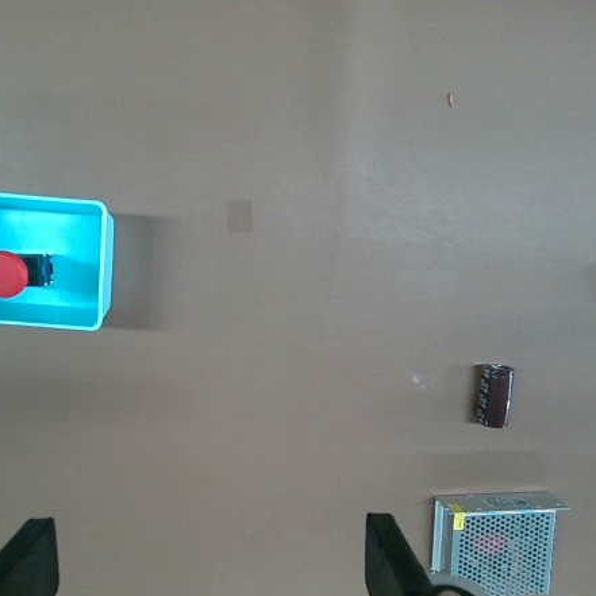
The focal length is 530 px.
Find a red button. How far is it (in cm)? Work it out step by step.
Position in the image: (4, 276)
Edge pixels: (4, 252), (4, 296)
Span in pixels = 296 - 252 = 44 px
Actual span ≈ 3.6 cm
Distance = focal length × actual span / span in pixels = 530 × 3.6 / 44 = 43.4 cm
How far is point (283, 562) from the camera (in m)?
0.571
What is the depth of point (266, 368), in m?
0.534
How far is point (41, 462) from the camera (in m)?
0.536
